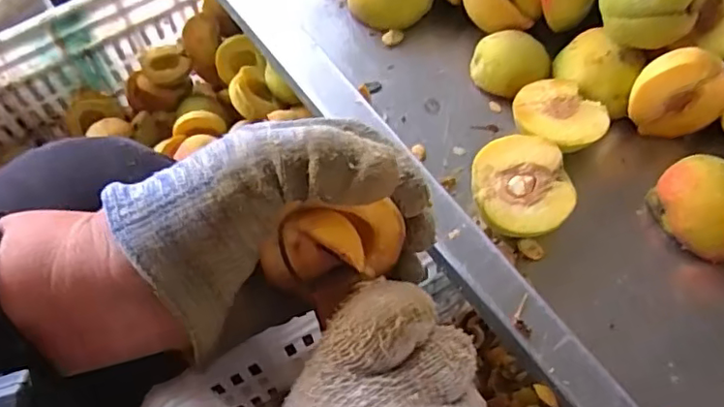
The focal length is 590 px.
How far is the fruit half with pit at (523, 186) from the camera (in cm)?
36.4
